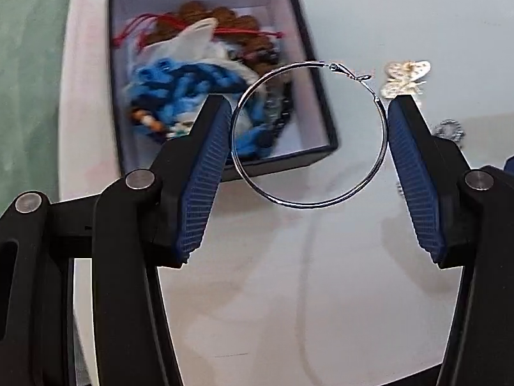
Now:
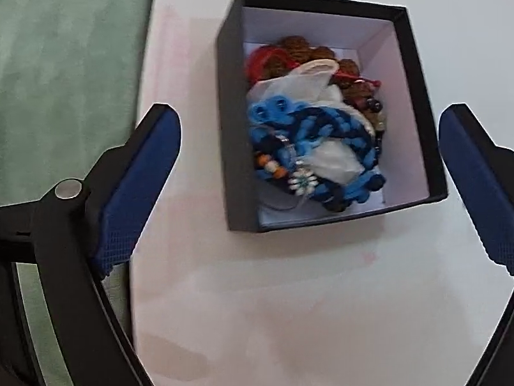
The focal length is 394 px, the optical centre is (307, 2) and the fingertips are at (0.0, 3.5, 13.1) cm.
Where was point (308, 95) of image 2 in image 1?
[192, 54]
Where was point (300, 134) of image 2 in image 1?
[178, 91]
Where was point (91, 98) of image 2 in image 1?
[25, 87]
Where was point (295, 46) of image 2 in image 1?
[189, 10]
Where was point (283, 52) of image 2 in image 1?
[174, 17]
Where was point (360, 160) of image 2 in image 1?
[248, 113]
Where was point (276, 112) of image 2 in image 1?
[158, 73]
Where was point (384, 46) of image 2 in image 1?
out of view
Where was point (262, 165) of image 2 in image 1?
[139, 121]
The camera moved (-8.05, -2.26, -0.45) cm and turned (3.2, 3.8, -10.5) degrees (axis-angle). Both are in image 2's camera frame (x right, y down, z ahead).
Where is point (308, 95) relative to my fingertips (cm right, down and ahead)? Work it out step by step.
Same point in image 1: (192, 54)
Lens distortion: small
With the camera's turn undone = (192, 54) rotated by (-3.2, -3.8, 10.5) degrees = (152, 53)
Disparity in x = 152 - 308 = -156 px
Pixels from centre = 152 - 307 = -155 px
Depth = (focal length · move right - pixels from centre · move ahead) / disparity = (394 · (-8.05) - (-155) · (-0.45)) / (-156) = (-3171.7 - 69.75) / (-156) = -3241.45 / (-156) = 20.8 cm
Right of the camera = (x - centre x) · depth / focal length = (308 - 307) · 20.8 / 394 = 0.1 cm
Down from the camera = (y - centre y) · depth / focal length = (95 - 2) · 20.8 / 394 = 4.9 cm
Offset = (right, down, depth) - fingertips = (0.1, 4.9, 20.8) - (0.0, 3.5, 13.1) = (0.1, 1.4, 7.7) cm
If I closed now, would that point be between the fingertips? no
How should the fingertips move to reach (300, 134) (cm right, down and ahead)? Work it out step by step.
Same point in image 1: (178, 91)
Lens distortion: small
With the camera's turn undone = (178, 91) rotated by (-3.2, -3.8, 10.5) degrees = (130, 88)
Disparity in x = 130 - 300 = -170 px
Pixels from centre = 130 - 307 = -177 px
Depth = (focal length · move right - pixels from centre · move ahead) / disparity = (394 · (-8.05) - (-177) · (-0.45)) / (-170) = (-3171.7 - 79.65) / (-170) = -3251.35 / (-170) = 19.1 cm
Right of the camera ≈ -0.3 cm
Down from the camera ≈ 6.7 cm
Offset = (right, down, depth) - fingertips = (-0.3, 6.7, 19.1) - (0.0, 3.5, 13.1) = (-0.3, 3.2, 6.0) cm
If I closed now, would that point be between the fingertips? no
